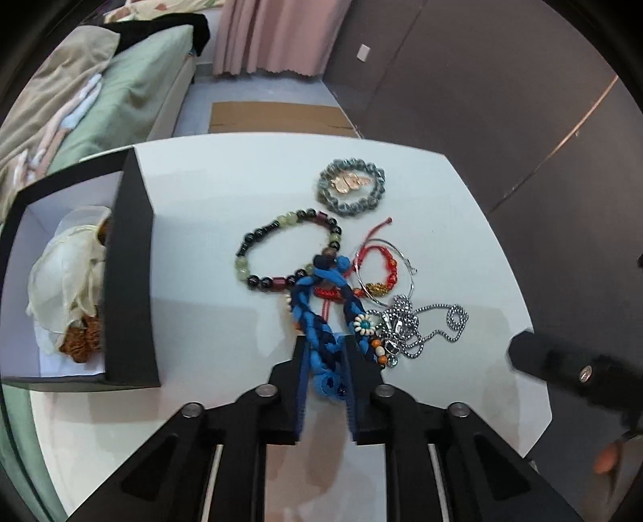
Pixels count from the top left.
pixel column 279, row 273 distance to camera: 148 millimetres.
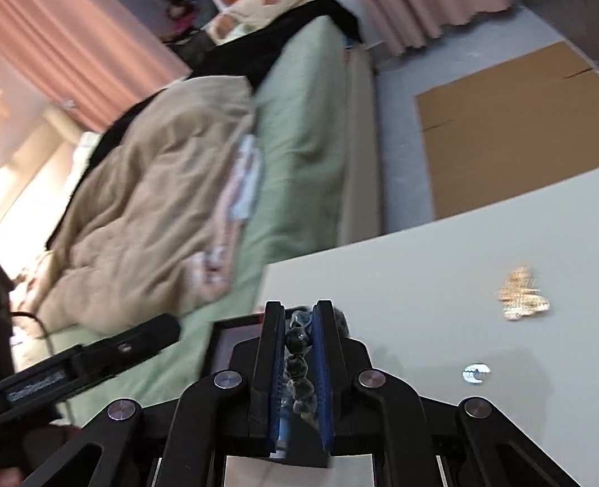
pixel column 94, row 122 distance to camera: 1977 millimetres.
